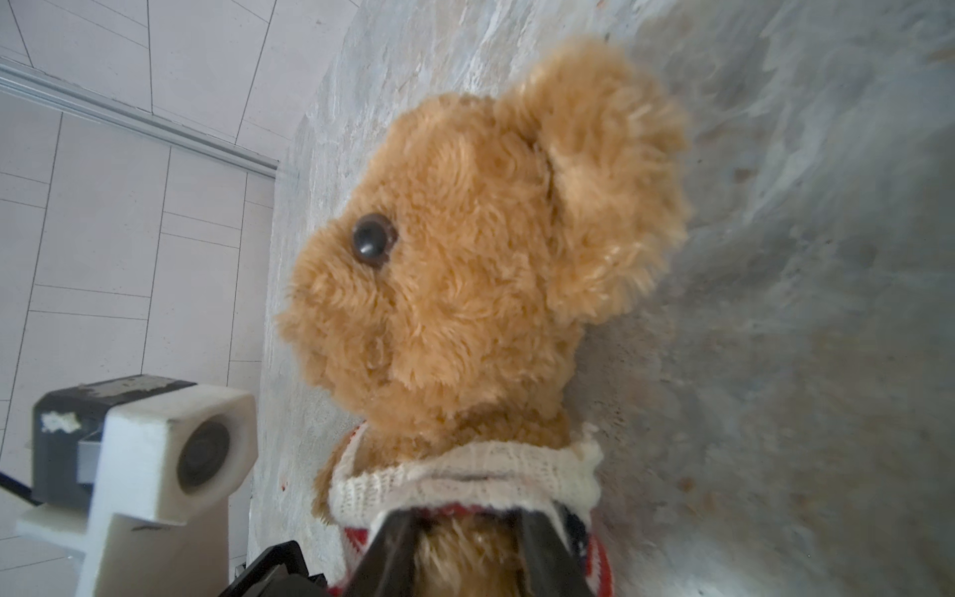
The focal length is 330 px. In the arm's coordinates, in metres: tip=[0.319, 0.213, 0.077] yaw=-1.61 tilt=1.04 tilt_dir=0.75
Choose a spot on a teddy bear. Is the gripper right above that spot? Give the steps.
Teddy bear: at (509, 227)
Spot straight below the gripper: (581, 474)
Error right in the picture ≈ 0.027 m, after correcting for the viewing angle (in raw pixels, the point is left of the landing spot)
Error up in the picture ≈ 0.069 m
Picture right, in the arm's axes = (cos(yaw), sin(yaw)) = (cos(-1.61), sin(-1.61)) = (-0.039, -0.999)
Picture up, in the arm's axes = (-sin(yaw), cos(yaw)) = (0.999, -0.039)
Move = error right × picture right + error up × picture up = 0.027 × (-0.039, -0.999) + 0.069 × (0.999, -0.039) = (0.068, -0.030) m
Target = tip + move = (0.319, 0.213) + (0.068, -0.030) = (0.387, 0.183) m
Distance to move = √(0.068² + (-0.030)²) = 0.074 m
Lined up (within 0.02 m)? 0.074 ≥ 0.02, so no
